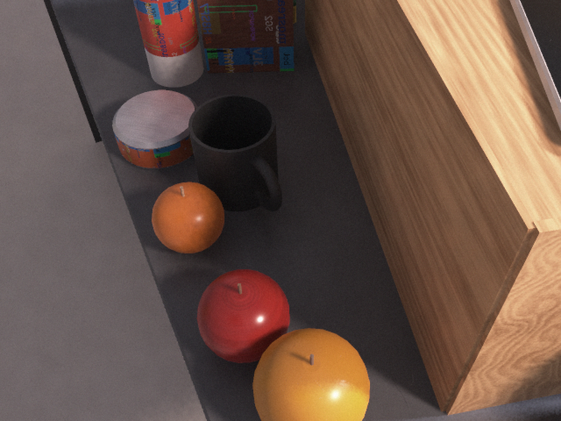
Q: Where along the depth axis is the spot at pixel (492, 374), counting from the camera? Answer in a sentence.
A: The estimated depth of the spot at pixel (492, 374) from the camera is 14.5 inches.
Q: Quick check: how far is the spot at pixel (527, 173) from the can at pixel (154, 129)? Answer in a sentence.
A: The 3D distance between the spot at pixel (527, 173) and the can at pixel (154, 129) comes to 14.7 inches.
Q: I wonder if the can at pixel (154, 129) is further away from the camera than the spot at pixel (332, 358).
A: yes
Q: Calculate the distance from the spot at pixel (186, 190) to the spot at pixel (242, 62). Answer in a sentence.
A: The actual distance between the spot at pixel (186, 190) and the spot at pixel (242, 62) is close to 9.2 inches.
Q: How far is the spot at pixel (424, 345) located from the spot at pixel (231, 39)? Answer in a sentence.
A: As the crow flies, the spot at pixel (424, 345) to the spot at pixel (231, 39) is 15.1 inches.
Q: what depth is the spot at pixel (424, 345) at
Answer in a sentence.
A: The estimated depth of the spot at pixel (424, 345) from the camera is 16.8 inches.
Q: Give me the depth of the spot at pixel (527, 173). Answer in a sentence.
A: The distance from the camera to the spot at pixel (527, 173) is 10.8 inches.
Q: From the spot at pixel (492, 374), how far is the spot at pixel (332, 358)? Answer in a sentence.
A: The spot at pixel (492, 374) and the spot at pixel (332, 358) sit about 4.0 inches from each other.
